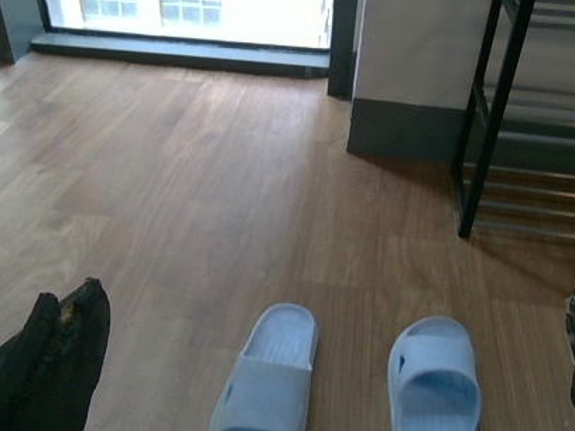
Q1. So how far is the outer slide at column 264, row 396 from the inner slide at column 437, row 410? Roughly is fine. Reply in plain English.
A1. Between the outer slide at column 264, row 396 and the inner slide at column 437, row 410, the distance is 0.18 metres.

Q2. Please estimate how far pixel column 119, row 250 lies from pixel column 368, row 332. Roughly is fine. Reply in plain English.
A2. The actual distance between pixel column 119, row 250 and pixel column 368, row 332 is close to 0.38 metres.

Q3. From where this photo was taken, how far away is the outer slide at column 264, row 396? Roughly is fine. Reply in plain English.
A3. From where the picture was taken, the outer slide at column 264, row 396 is about 0.61 metres away.

